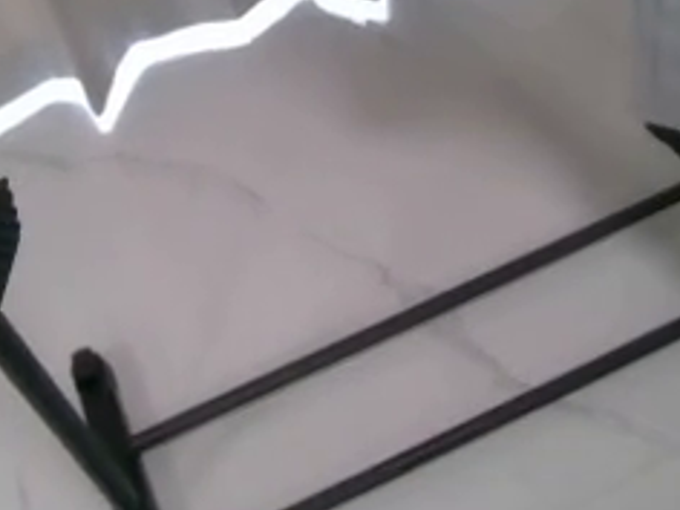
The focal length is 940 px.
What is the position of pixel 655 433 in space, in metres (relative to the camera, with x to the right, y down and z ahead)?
(0.285, 0.162, 0.863)

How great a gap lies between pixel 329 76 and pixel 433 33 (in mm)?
156

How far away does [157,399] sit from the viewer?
3.169ft

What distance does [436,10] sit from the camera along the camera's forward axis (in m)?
1.299

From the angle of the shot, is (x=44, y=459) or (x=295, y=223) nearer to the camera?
(x=44, y=459)

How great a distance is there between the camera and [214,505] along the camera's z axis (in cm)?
88.2

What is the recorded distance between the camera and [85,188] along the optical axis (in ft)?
3.852

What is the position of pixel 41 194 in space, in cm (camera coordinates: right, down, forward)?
(-38.2, -7.8, 117.7)

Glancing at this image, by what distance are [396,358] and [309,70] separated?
1.552 feet

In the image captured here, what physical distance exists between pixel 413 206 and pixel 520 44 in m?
0.303

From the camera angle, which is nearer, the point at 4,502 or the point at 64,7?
the point at 4,502

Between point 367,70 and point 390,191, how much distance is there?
0.724 feet

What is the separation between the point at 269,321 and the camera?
1006 millimetres

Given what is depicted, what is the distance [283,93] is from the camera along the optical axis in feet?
4.040

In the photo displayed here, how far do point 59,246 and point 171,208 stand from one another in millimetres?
143

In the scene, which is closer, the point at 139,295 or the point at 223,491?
the point at 223,491

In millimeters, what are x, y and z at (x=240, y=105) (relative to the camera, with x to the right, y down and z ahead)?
(-133, -199, 1231)

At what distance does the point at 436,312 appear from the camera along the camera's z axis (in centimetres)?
97.7

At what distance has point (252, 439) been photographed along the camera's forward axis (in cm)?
92.0

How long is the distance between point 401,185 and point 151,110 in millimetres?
375

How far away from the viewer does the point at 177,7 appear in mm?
1301
